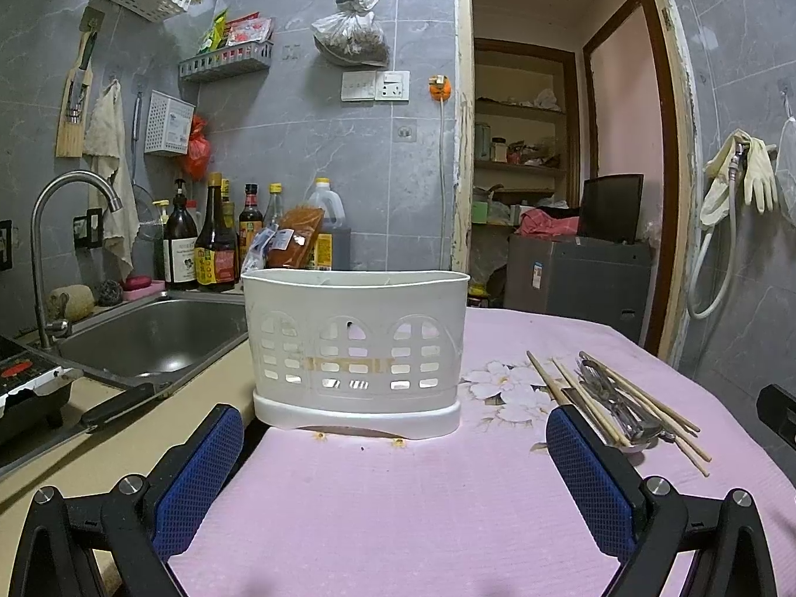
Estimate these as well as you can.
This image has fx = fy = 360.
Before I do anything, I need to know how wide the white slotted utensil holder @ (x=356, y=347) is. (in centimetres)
It measures about 17.7 cm.
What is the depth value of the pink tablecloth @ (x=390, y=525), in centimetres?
Looks like 18.7 cm.
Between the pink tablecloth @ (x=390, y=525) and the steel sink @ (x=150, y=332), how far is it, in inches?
Approximately 26.6 in.
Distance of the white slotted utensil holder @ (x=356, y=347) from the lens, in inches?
Maybe 10.5 in.
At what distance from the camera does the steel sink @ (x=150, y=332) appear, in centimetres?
It's about 63.0 cm away.
